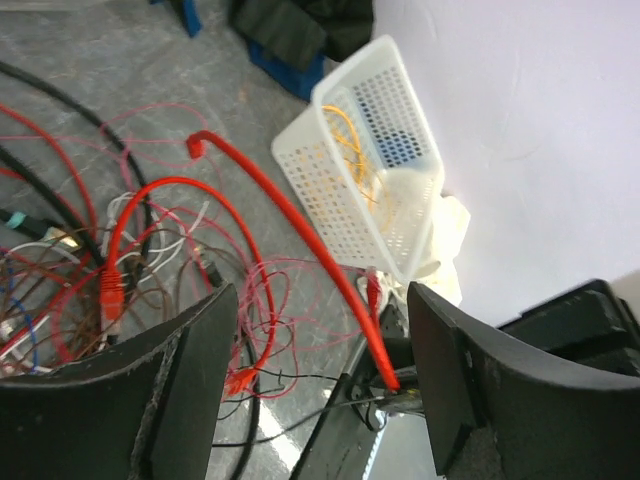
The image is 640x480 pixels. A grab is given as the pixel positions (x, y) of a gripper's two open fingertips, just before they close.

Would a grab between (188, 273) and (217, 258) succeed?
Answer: Yes

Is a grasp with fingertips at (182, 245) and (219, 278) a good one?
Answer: No

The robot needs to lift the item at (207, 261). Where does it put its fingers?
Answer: [[190, 274], [215, 257]]

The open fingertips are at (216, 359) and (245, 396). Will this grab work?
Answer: Yes

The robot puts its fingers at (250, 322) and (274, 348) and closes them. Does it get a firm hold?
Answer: Yes

